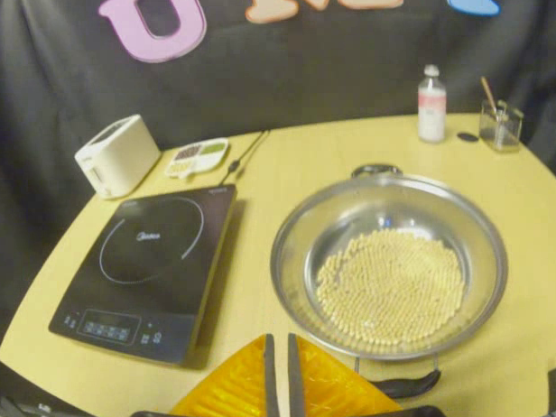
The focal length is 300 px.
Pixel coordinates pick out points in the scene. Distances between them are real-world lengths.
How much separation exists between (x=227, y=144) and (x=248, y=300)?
50.8 centimetres

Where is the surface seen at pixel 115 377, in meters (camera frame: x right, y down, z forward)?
(-0.232, 0.269, 0.296)

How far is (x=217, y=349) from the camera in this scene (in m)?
0.32

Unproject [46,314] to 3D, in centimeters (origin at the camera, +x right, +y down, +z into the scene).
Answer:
(-47.2, 23.7, 41.0)

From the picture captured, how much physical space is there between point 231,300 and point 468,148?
612 millimetres

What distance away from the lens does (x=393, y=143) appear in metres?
0.62

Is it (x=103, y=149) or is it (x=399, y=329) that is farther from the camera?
(x=103, y=149)

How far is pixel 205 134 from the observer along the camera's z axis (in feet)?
2.54

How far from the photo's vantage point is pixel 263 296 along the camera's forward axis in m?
0.37

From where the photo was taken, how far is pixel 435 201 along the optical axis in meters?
0.37

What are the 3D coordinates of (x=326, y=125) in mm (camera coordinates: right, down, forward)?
(133, -262, 760)

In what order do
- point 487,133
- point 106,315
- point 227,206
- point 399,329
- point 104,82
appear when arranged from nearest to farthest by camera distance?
point 399,329 < point 106,315 < point 227,206 < point 487,133 < point 104,82

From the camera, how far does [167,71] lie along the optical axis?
62.9cm

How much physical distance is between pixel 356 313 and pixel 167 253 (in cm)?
28.0

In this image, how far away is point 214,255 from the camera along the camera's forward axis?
38.3 cm

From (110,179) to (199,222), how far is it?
0.35 metres

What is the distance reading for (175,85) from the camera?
25.97 inches

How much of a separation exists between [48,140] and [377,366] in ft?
3.44

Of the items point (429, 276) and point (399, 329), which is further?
point (429, 276)

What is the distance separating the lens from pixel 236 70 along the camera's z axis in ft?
2.09

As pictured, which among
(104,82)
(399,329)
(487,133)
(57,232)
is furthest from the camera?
(57,232)

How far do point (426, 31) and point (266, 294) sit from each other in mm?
746
